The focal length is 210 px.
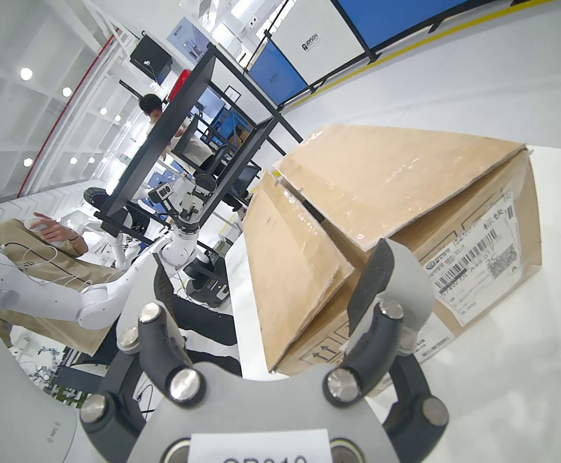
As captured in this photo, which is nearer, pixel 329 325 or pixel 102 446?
pixel 102 446

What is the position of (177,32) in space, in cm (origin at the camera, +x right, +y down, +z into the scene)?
(-149.9, -316.9, 309.1)

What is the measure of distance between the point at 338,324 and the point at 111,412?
139mm

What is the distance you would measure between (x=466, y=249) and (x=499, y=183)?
0.163 feet

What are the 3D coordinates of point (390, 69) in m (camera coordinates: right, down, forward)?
(1.117, -1.568, 1.898)

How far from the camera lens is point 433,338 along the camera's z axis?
0.203 meters

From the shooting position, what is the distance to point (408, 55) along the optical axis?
5.896 feet

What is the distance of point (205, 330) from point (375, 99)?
2224 millimetres

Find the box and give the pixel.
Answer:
(395, 175)

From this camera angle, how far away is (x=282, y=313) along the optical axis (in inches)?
7.27

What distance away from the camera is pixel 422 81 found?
4.791 feet

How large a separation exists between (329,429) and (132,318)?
7.7 cm

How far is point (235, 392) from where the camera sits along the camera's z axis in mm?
62

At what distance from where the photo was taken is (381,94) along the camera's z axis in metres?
1.787

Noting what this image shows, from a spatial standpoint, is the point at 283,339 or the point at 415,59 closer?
the point at 283,339

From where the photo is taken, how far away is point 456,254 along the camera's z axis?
14.7cm

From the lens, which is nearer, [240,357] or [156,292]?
[156,292]

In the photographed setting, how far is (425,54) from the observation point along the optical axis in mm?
1611
